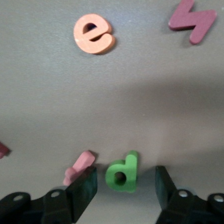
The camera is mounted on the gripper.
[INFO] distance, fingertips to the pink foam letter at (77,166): 4 cm
